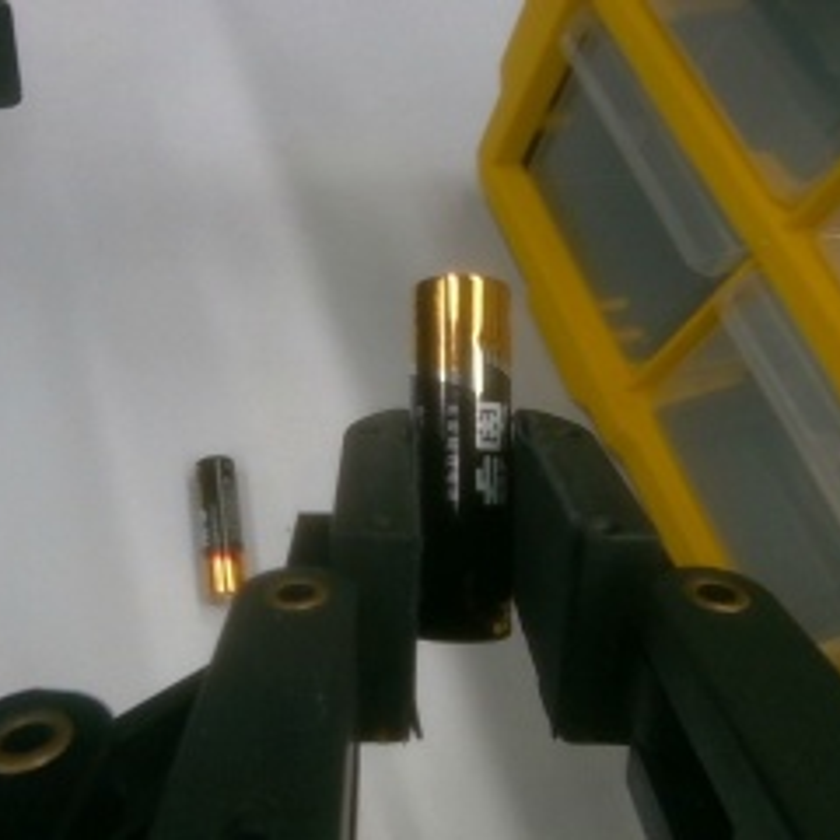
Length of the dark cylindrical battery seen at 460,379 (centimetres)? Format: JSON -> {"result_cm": 4.5}
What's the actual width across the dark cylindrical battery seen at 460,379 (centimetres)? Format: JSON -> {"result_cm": 1.1}
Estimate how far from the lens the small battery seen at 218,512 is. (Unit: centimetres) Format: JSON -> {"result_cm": 25.5}
